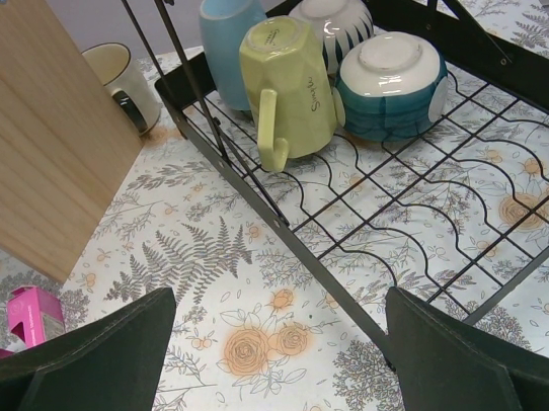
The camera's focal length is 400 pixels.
Operator: Does the gripper overshoot the bowl @ (x=390, y=90) with its fingertips when it advances 20 in in its pointing direction?
Robot: yes
Operator: which way do i move the gripper sideways to line up with the bowl @ (x=390, y=90)?
Robot: right
Operator: With respect to the picture, does the pink carton @ (x=34, y=315) head down or up to reach the cream mug @ (x=109, y=60)?
Robot: up
Operator: For horizontal centring in the photo, must the black dish rack @ (x=530, y=80) travel left or right?
Robot: left
Operator: Sideways direction to move the gripper away from the pink carton @ (x=34, y=315)?
Robot: right
Operator: The pink carton @ (x=34, y=315) is the destination. Which way should the yellow-green mug @ (x=280, y=54) be pushed: left or right?
Robot: left
